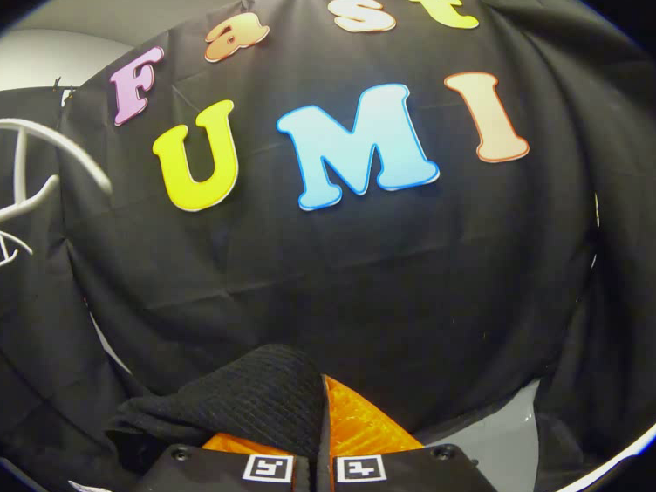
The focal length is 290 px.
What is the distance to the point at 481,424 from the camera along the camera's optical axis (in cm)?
77.7

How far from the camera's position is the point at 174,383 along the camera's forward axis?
76.2 cm

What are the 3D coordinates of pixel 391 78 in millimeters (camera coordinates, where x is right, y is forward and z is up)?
(164, 569, 479)

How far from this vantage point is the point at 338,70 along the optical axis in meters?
0.58

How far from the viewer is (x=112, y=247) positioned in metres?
0.71

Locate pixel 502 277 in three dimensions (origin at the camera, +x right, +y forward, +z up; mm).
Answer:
(460, 628, -88)

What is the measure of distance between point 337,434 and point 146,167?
883mm

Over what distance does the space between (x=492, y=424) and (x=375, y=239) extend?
39.33 inches

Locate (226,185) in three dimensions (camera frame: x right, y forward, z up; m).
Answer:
(-0.257, 0.664, 0.178)

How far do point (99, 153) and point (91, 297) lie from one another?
0.59m

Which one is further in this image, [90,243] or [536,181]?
[90,243]

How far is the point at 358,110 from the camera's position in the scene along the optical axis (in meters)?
0.60

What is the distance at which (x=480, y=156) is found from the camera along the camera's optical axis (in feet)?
1.87

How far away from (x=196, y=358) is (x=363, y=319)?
0.54 metres

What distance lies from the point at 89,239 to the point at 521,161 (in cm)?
134.9

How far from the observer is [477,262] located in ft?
2.04

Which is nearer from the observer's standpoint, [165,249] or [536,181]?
[536,181]

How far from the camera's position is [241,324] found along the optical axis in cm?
69.9

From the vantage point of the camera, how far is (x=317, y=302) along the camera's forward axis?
26.53 inches

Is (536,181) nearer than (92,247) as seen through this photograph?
Yes

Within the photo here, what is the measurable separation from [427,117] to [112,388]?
58.28 inches
